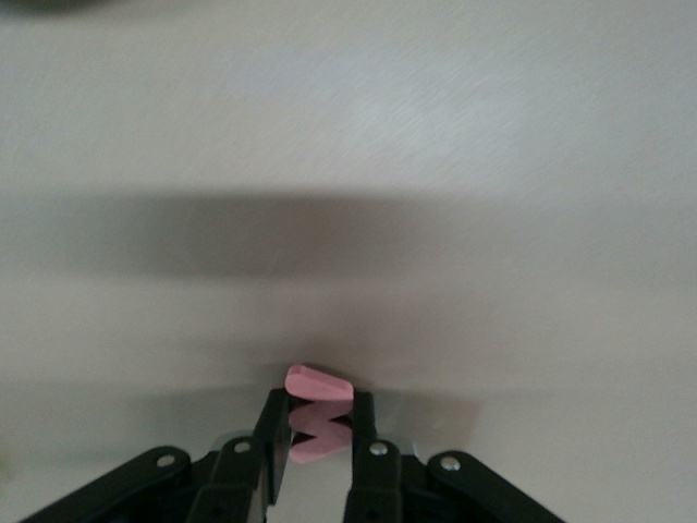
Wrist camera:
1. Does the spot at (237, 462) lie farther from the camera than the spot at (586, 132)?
no
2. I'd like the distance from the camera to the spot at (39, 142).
The distance between the camera and the spot at (39, 142) comes out to 14.1 centimeters.
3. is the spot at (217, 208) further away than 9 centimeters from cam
yes
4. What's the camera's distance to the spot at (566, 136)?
Looking through the camera, the spot at (566, 136) is about 14.2 centimeters away.
